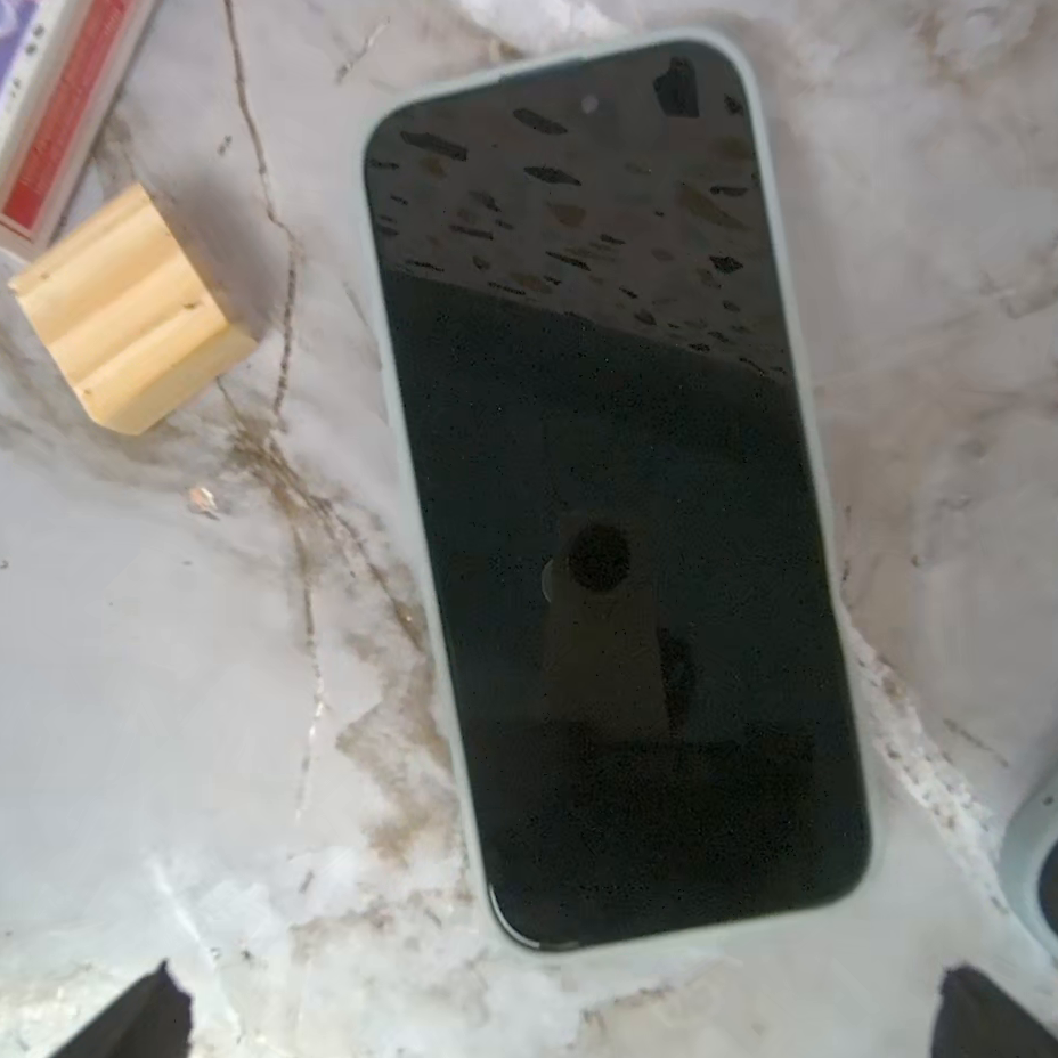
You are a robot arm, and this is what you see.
How much jaw opening does the small wooden block require (cm)? No need to be exact. Return JSON. Answer: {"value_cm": 3}
How wide is the black phone at (596, 393) where the fingers would close on it (cm)? No need to be exact. Return JSON. Answer: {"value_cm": 7}
